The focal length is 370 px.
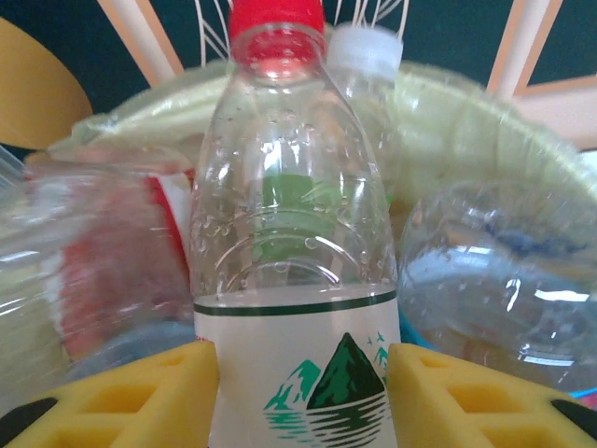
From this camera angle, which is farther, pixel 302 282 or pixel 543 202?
pixel 543 202

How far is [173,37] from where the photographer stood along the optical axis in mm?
336

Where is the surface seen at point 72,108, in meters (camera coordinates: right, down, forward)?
(-0.244, -0.128, 0.398)

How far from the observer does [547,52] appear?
0.36m

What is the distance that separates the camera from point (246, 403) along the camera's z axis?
85 mm

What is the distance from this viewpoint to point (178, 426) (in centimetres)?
6.7

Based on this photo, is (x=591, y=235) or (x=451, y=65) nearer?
(x=591, y=235)

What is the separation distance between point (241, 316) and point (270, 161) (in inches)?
1.80

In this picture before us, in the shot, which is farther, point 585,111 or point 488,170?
point 585,111

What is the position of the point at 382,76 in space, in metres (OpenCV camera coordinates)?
(0.041, -0.071, 0.174)

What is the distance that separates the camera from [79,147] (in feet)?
0.59

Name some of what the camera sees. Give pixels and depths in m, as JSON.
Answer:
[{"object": "green mountain label", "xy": [343, 385], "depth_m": 0.085}]

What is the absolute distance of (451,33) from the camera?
34.2 centimetres

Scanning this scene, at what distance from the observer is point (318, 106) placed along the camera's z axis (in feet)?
0.38

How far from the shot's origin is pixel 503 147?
0.15 m

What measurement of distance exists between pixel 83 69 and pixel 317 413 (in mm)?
400

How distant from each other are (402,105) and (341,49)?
0.04 metres
